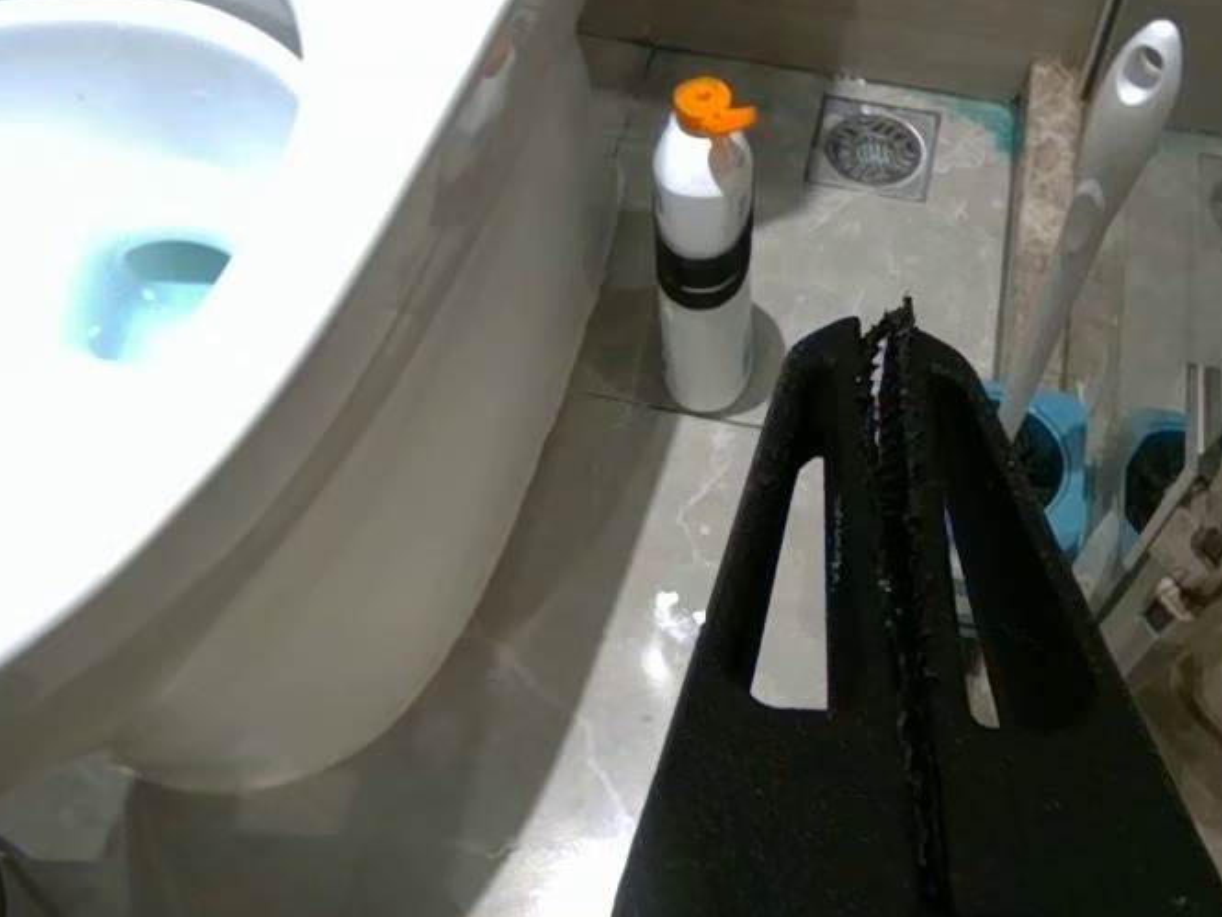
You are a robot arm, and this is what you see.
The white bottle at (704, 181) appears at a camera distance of 25.7 inches.
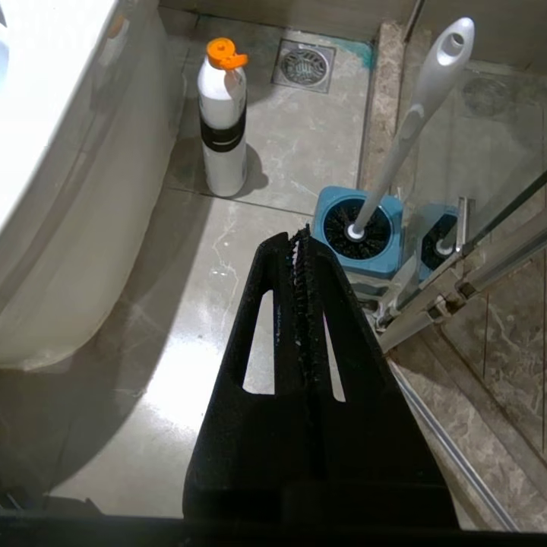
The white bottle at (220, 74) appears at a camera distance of 21.0 inches.
